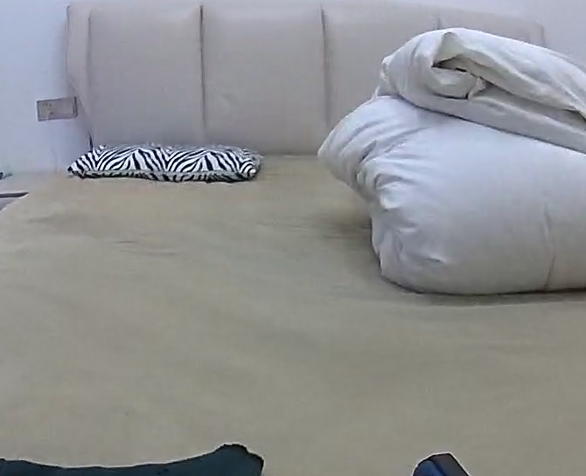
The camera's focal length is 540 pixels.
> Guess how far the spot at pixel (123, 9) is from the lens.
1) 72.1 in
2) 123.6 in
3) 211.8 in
1) 72.1 in
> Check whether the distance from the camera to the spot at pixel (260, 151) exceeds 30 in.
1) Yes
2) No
1) Yes
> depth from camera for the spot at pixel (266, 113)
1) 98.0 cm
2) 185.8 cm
2) 185.8 cm
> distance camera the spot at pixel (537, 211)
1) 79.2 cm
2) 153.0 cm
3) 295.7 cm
1) 79.2 cm
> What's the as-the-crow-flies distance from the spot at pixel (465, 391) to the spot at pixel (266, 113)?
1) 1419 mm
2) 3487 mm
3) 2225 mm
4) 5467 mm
1) 1419 mm
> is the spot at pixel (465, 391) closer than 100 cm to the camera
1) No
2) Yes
2) Yes
